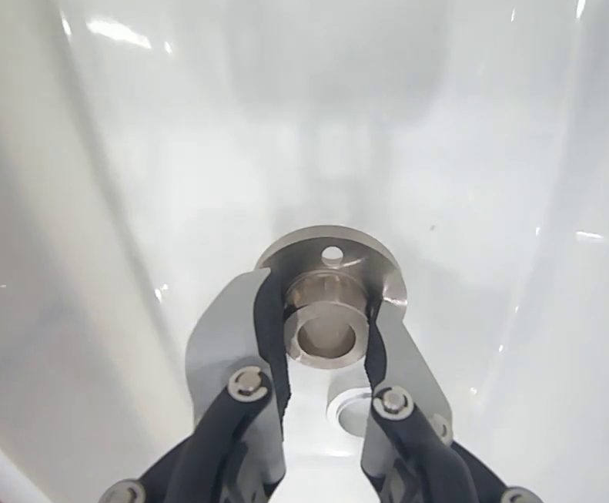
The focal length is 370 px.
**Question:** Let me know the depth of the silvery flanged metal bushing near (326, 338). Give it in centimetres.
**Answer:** 12.3 centimetres from the camera.

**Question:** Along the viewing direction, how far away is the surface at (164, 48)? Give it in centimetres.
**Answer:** The surface at (164, 48) sits about 13.6 centimetres away.

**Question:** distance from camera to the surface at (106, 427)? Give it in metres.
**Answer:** Maybe 0.205 metres.

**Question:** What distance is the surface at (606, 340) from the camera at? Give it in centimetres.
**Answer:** The depth is 16.3 centimetres.

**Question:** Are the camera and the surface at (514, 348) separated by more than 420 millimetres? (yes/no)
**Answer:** no

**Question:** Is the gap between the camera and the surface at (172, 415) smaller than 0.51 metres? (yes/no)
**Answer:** yes

